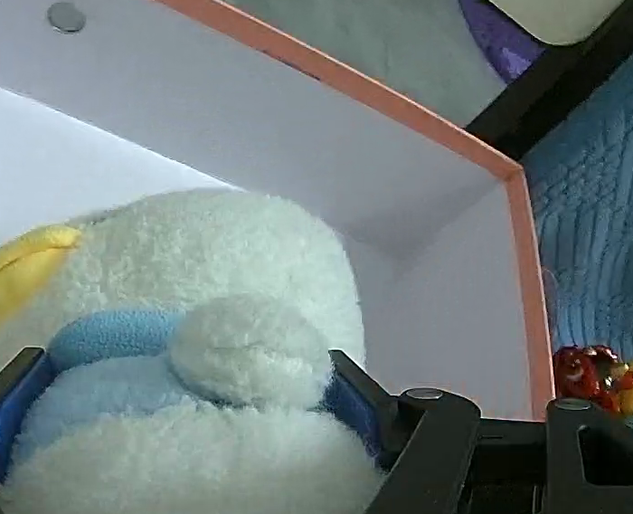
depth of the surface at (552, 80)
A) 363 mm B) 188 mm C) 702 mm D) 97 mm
A
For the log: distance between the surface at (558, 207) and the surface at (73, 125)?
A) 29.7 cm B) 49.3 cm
A
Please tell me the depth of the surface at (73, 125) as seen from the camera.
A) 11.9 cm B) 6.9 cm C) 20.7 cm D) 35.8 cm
D
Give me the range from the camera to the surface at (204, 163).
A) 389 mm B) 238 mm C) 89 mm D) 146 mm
A
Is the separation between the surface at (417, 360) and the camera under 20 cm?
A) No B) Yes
A
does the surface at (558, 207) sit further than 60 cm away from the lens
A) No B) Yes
A
